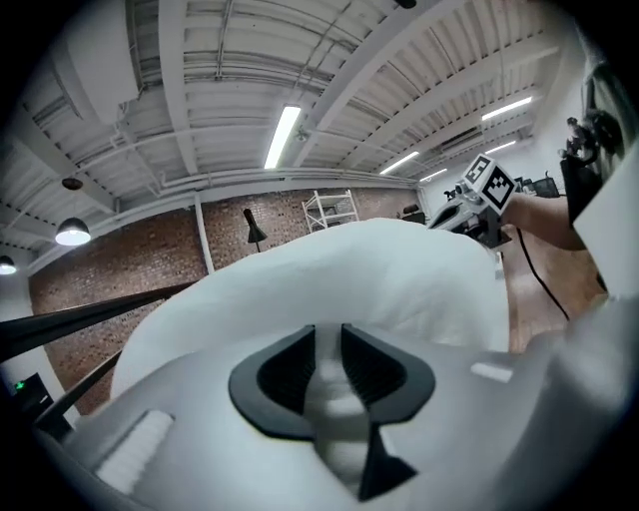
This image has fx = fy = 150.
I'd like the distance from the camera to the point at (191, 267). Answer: The depth is 214.8cm.
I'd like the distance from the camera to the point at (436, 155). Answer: The depth is 355.3cm.
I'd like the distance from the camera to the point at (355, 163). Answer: The depth is 340.6cm.
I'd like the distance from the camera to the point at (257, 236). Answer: The depth is 90.5cm.
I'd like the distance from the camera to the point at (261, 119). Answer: The depth is 169.7cm.
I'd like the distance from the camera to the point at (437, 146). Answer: The depth is 341.4cm.
